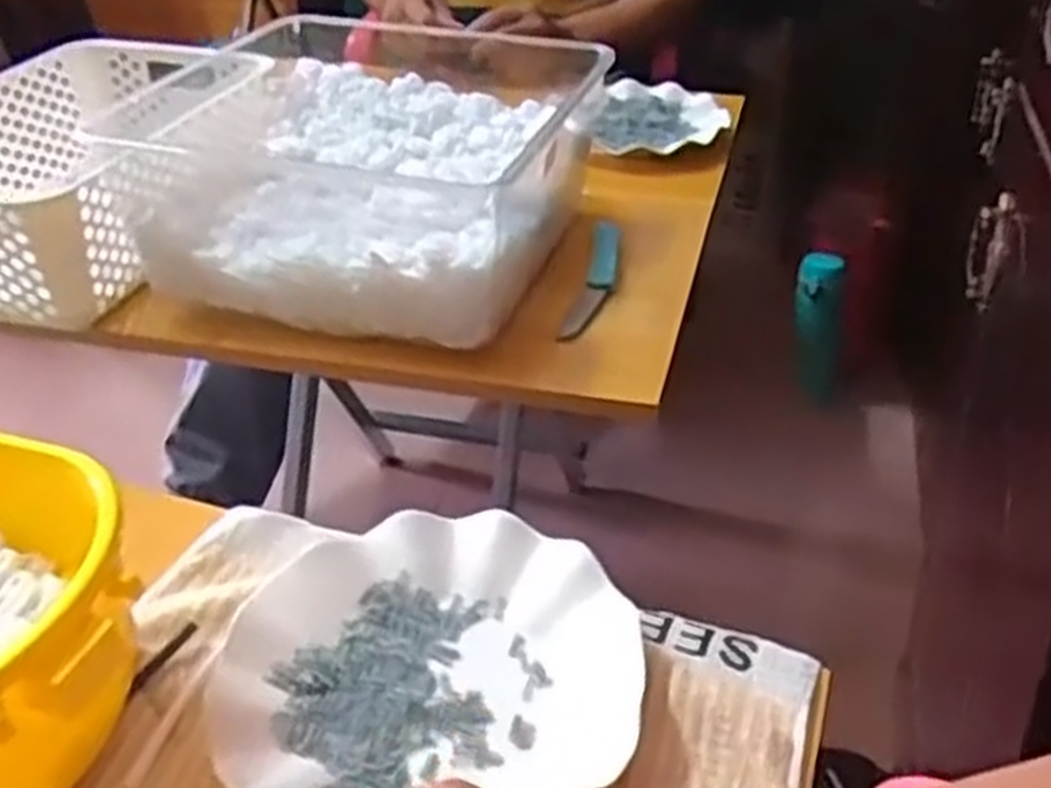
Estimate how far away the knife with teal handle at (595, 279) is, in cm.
81.5
